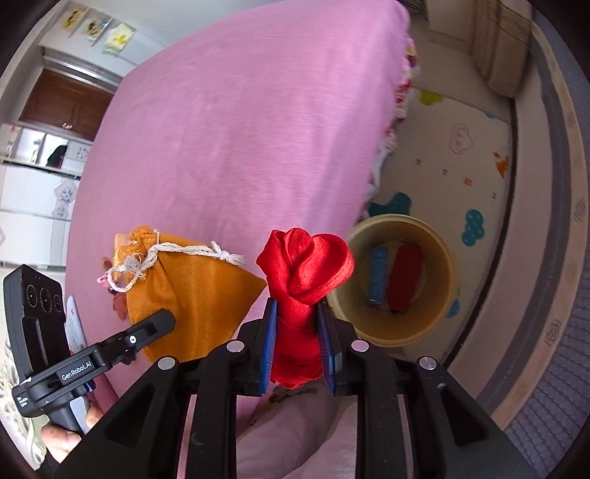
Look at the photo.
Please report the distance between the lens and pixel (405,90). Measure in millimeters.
Its depth is about 472 millimeters.
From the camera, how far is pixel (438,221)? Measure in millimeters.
Close to 616 millimeters.
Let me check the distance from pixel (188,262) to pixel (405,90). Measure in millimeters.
I'd say 683 millimeters.
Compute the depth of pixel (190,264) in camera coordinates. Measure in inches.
6.3 inches, roughly.
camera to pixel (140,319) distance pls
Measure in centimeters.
Approximately 13.8 centimeters.
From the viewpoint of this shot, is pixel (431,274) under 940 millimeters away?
Yep
